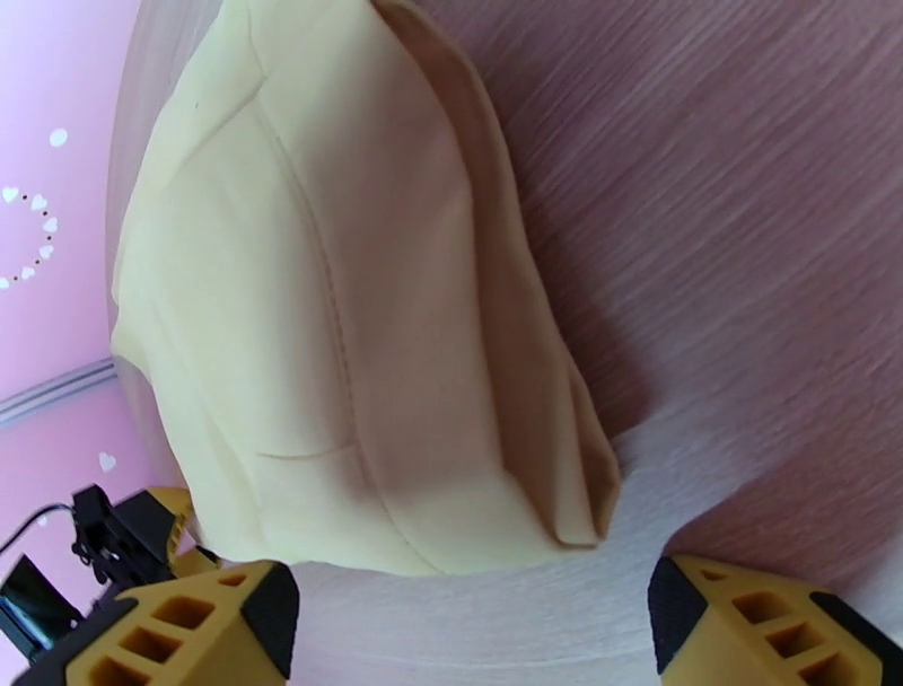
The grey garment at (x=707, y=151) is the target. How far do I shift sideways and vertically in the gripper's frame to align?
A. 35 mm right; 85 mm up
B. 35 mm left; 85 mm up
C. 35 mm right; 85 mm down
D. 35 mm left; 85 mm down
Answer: A
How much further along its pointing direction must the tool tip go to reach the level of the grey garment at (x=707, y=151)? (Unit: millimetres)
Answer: 12 mm
